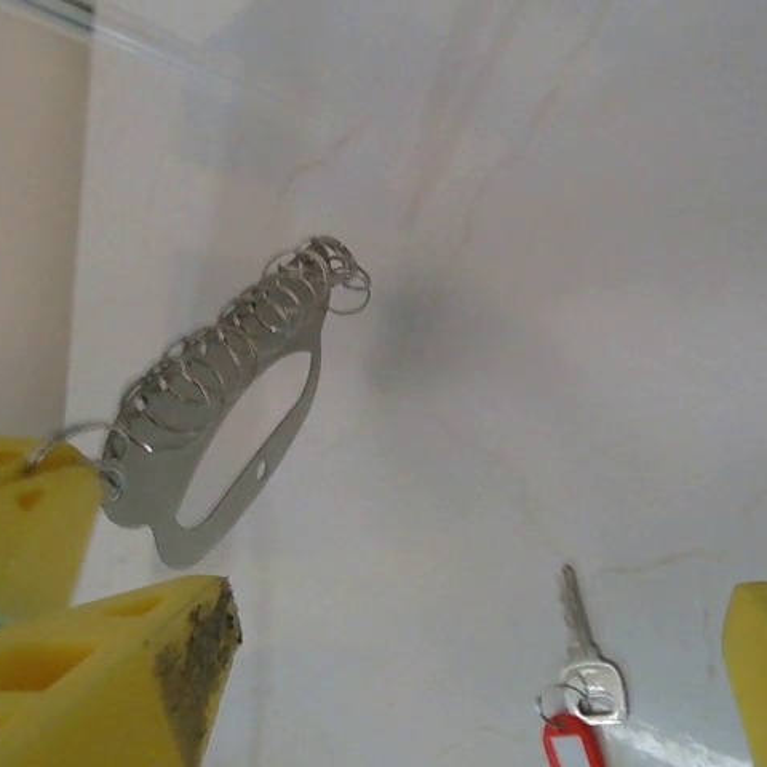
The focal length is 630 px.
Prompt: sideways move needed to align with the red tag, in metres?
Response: right: 0.032 meters

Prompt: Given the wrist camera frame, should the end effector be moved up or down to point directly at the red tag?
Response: down

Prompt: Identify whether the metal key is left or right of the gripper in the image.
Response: right

